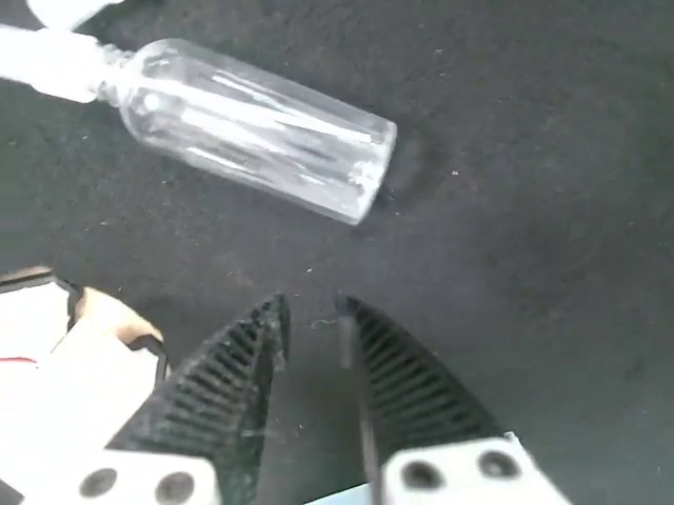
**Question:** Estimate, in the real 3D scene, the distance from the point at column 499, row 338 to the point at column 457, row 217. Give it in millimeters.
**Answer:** 72 millimetres.

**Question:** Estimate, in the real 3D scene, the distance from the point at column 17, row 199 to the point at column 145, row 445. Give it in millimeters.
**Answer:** 175 millimetres.

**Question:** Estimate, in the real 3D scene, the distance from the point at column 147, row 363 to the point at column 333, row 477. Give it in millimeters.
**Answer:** 129 millimetres.

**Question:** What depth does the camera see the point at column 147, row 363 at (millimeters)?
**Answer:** 242 millimetres.

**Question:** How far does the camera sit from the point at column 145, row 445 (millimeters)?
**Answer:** 83 millimetres.

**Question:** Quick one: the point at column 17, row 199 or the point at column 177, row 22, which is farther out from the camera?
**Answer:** The point at column 17, row 199.

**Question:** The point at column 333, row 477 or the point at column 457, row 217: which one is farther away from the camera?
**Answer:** The point at column 333, row 477.

